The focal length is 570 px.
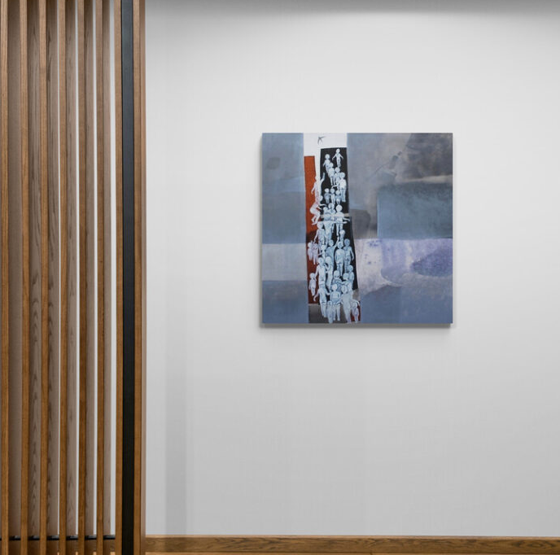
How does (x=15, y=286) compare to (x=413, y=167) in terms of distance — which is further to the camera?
(x=413, y=167)

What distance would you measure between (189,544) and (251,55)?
7.15ft

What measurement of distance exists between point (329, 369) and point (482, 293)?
763mm

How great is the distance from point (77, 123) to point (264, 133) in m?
0.94

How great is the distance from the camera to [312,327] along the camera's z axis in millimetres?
2535

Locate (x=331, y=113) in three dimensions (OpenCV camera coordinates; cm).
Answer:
(23, -73, 251)

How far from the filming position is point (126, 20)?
169cm

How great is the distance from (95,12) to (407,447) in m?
2.10

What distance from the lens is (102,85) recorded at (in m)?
1.71

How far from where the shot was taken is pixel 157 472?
2.52 metres

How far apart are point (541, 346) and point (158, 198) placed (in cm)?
183

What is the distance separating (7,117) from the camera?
170cm

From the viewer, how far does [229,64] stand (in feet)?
8.20

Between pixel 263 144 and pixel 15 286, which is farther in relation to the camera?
pixel 263 144

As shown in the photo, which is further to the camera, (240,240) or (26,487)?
(240,240)

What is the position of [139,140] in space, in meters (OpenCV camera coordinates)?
(-0.42, -0.42, 1.71)

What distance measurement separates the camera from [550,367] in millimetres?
2546

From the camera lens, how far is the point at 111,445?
1876 millimetres

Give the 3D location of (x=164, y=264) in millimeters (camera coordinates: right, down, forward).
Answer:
(-516, -57, 2521)

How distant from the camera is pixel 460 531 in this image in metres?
2.55

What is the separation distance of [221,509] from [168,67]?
77.6 inches
